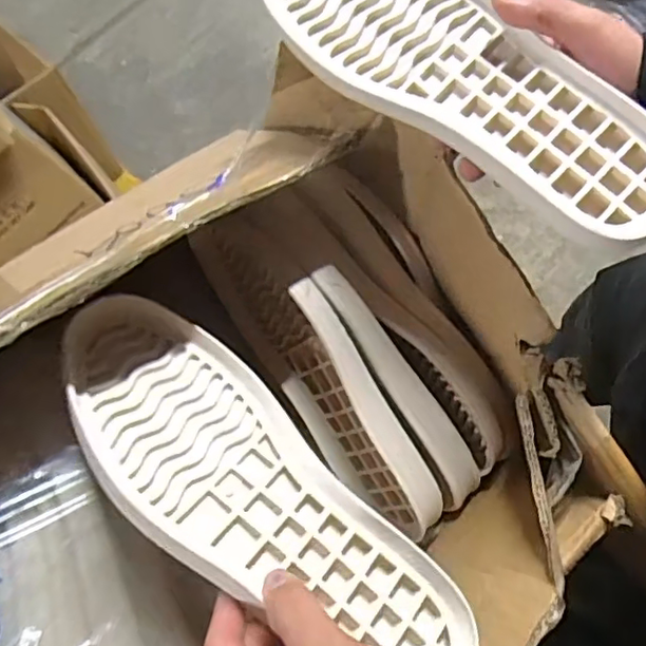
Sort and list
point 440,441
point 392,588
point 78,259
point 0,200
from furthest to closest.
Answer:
point 0,200, point 440,441, point 78,259, point 392,588

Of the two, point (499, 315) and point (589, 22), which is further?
point (499, 315)

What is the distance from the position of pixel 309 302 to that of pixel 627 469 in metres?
0.240

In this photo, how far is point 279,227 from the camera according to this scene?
1.592 feet

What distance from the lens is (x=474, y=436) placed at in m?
0.503

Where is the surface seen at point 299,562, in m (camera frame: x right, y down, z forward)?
(-0.011, 0.130, 0.357)

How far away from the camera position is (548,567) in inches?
14.50

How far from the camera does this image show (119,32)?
1582 millimetres

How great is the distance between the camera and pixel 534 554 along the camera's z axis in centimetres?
39.9

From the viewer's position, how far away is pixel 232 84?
1.484 m

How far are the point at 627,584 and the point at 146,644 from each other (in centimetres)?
37.7

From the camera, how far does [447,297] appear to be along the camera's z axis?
511 millimetres

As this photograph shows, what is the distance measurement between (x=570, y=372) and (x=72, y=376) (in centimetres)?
30.1

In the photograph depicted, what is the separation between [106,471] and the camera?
364mm

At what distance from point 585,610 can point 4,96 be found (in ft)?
3.470

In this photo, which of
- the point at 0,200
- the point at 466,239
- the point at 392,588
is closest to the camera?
the point at 392,588

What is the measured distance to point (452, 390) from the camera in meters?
0.495

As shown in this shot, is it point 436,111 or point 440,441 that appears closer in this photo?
point 436,111

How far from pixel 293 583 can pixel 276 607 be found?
0.016 metres

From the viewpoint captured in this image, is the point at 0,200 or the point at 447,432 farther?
the point at 0,200

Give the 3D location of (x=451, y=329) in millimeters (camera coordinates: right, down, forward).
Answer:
(105, 5, 503)

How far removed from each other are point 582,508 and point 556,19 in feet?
0.998

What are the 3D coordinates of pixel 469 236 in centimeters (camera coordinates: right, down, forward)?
(10.4, -6.1, 43.4)
